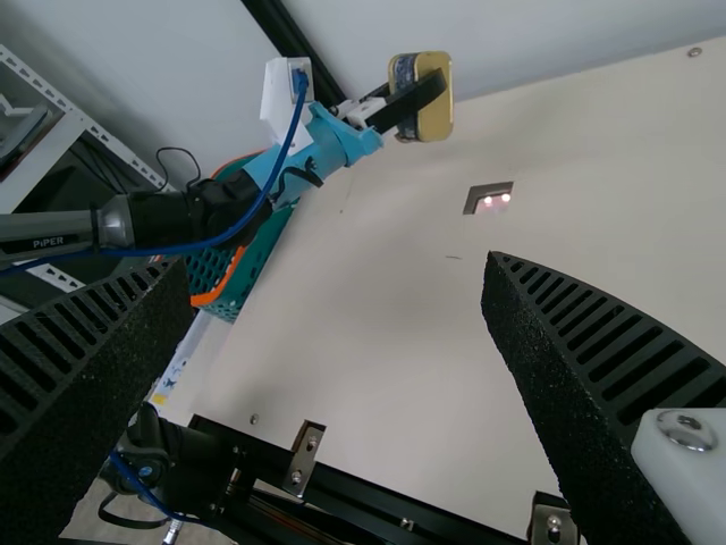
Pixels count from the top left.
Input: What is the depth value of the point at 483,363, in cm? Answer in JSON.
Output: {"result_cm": 47.0}
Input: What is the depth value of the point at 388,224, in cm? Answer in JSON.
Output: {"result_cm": 67.9}
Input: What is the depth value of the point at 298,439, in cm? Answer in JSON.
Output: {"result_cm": 54.4}
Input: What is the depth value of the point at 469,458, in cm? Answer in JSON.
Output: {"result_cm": 42.5}
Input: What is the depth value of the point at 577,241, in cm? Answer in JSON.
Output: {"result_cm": 48.9}
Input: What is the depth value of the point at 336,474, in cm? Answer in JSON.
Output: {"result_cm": 49.5}
